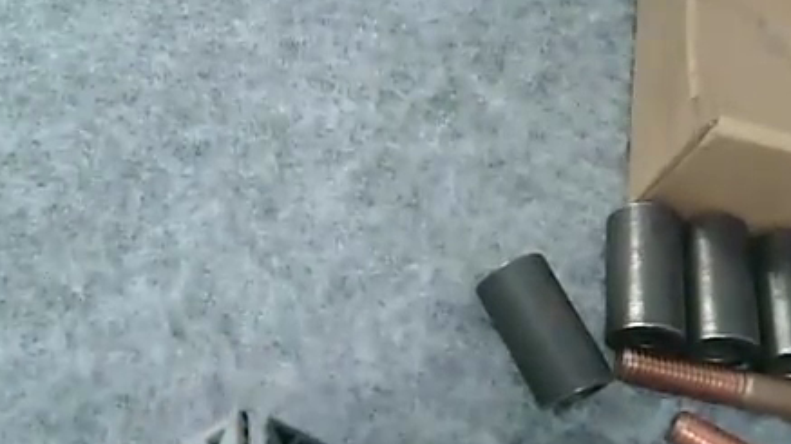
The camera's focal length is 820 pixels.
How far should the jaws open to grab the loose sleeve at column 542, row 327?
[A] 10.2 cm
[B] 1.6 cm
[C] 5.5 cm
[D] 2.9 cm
[B] 1.6 cm
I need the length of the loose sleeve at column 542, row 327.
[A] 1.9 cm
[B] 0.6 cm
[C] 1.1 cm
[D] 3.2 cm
[D] 3.2 cm
